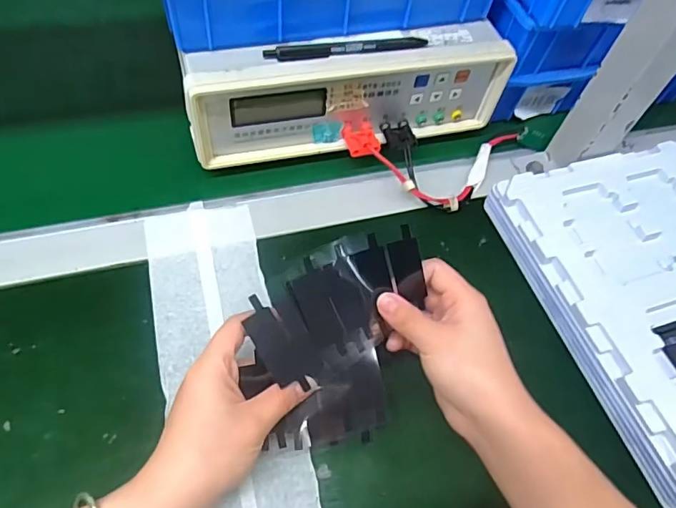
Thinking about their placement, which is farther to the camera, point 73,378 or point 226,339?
point 73,378

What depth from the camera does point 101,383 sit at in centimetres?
35.6

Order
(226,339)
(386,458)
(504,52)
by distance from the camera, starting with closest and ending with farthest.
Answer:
(226,339), (386,458), (504,52)

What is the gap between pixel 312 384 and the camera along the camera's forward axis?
1.057 ft

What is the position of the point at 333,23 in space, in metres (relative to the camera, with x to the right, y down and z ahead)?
(-0.004, -0.192, 0.420)

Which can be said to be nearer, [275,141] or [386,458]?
[386,458]

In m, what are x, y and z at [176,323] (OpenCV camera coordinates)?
(-0.124, 0.053, 0.385)

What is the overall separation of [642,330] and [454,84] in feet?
0.852

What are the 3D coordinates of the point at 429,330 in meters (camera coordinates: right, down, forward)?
(0.058, 0.049, 0.321)

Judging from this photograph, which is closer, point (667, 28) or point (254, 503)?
point (254, 503)

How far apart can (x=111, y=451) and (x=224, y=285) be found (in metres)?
0.140

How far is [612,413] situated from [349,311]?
217 mm

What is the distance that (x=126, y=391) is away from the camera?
0.353 m

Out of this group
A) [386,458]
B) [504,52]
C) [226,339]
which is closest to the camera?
[226,339]

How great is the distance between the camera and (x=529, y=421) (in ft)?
0.977

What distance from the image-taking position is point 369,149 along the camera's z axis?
0.453 metres

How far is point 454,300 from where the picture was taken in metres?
0.334

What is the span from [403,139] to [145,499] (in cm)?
34.6

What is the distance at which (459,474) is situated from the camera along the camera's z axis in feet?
1.128

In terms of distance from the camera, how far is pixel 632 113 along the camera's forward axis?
1.446 feet

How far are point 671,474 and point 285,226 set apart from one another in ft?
1.105

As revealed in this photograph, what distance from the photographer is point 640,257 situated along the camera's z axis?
42.8 centimetres

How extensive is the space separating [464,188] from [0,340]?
40.1cm
